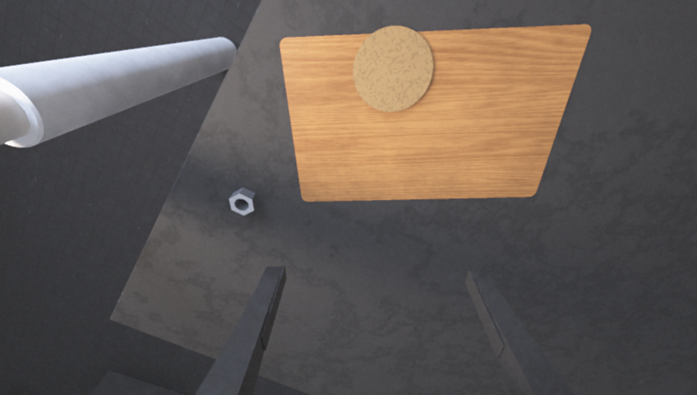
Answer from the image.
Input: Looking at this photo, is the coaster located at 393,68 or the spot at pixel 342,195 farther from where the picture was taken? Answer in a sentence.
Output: Of the coaster located at 393,68 and the spot at pixel 342,195, the camera is farther from the spot at pixel 342,195.
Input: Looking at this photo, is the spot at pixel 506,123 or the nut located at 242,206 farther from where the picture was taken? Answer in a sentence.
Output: Of the spot at pixel 506,123 and the nut located at 242,206, the camera is farther from the nut located at 242,206.
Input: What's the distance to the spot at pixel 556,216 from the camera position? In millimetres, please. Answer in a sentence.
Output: The spot at pixel 556,216 is at a depth of 429 mm.
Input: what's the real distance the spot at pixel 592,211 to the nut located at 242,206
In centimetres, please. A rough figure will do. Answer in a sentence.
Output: The spot at pixel 592,211 and the nut located at 242,206 sit about 51 cm from each other.
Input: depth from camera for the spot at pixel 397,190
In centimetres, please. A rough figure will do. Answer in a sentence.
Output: In this image, the depth of the spot at pixel 397,190 is roughly 41 cm.
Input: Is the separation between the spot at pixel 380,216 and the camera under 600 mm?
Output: yep
